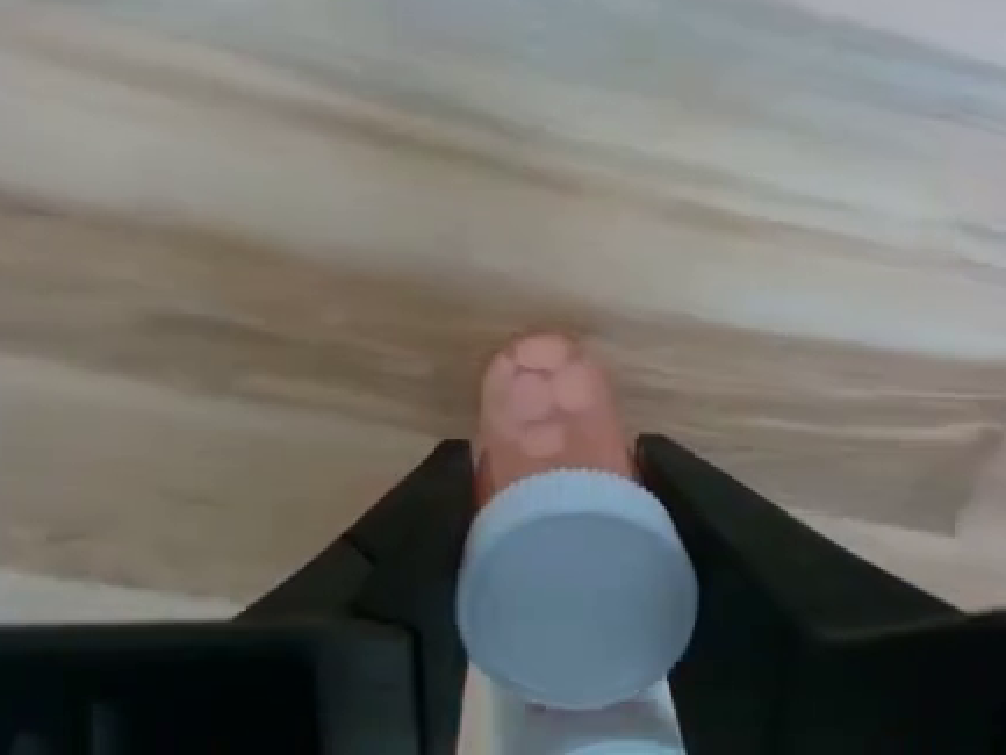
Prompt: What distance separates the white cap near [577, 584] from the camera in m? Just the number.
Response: 0.08

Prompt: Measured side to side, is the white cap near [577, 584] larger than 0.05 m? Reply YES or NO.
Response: NO

